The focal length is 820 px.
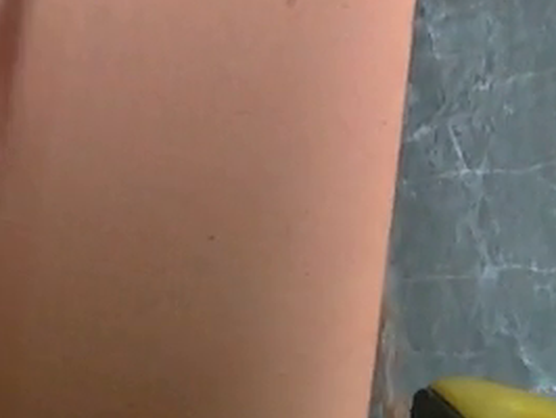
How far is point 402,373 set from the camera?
0.161 metres

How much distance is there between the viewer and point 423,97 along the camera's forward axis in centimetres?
16.9

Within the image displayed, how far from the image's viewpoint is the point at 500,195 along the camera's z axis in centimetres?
16.3

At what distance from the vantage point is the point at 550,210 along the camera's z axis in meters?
0.161

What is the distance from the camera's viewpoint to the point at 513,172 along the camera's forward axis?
0.536 feet
